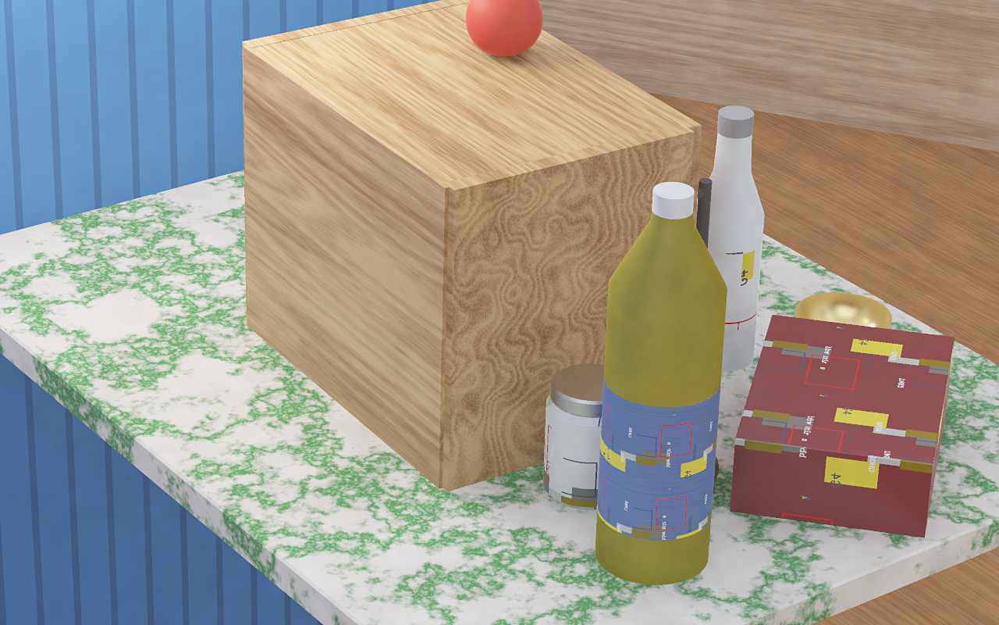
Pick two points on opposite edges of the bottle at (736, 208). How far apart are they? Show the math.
Physical size ≈ 23.6 cm
Edge pixels: (732, 370), (739, 106)
Size in the image = √((739 - 732)² + (370 - 106)²) = 264 px
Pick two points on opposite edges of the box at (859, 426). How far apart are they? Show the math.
Physical size ≈ 15.6 cm
Edge pixels: (744, 411), (940, 437)
Size in the image = √((940 - 744)² + (437 - 411)²) = 198 px
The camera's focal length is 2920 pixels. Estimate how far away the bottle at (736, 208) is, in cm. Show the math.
Depth = focal length × physical size / size in the image = 2920 × 23.6 / 264 = 261.0 cm
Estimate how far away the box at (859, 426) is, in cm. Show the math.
Depth = focal length × physical size / size in the image = 2920 × 15.6 / 198 = 230.1 cm
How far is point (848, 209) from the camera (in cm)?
461.5
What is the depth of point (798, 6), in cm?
484.5
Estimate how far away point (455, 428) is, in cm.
231.9
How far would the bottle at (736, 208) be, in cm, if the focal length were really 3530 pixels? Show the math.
Depth = focal length × physical size / size in the image = 3530 × 23.6 / 264 = 315.6 cm
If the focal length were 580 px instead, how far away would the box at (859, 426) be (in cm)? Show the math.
Depth = focal length × physical size / size in the image = 580 × 15.6 / 198 = 45.7 cm
